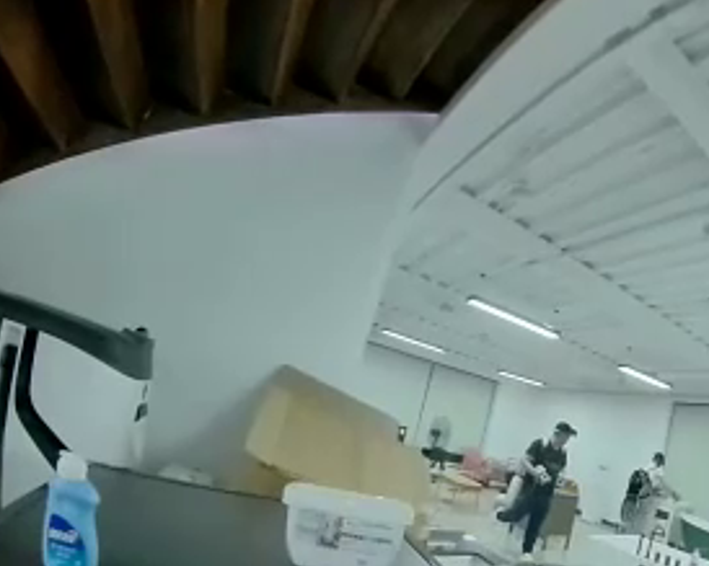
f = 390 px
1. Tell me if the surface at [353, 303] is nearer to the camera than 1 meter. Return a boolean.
False
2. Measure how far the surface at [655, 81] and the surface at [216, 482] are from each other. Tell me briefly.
Roughly 2.27 meters in a straight line.
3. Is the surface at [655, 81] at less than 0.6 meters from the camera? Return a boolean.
False
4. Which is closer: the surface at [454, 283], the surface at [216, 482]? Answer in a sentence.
The surface at [216, 482] is nearer the lens.
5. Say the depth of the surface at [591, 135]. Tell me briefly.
About 1.77 meters.
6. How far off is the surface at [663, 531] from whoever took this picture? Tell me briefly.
Roughly 2.78 meters.
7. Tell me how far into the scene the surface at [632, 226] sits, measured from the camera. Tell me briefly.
Around 2.19 meters.
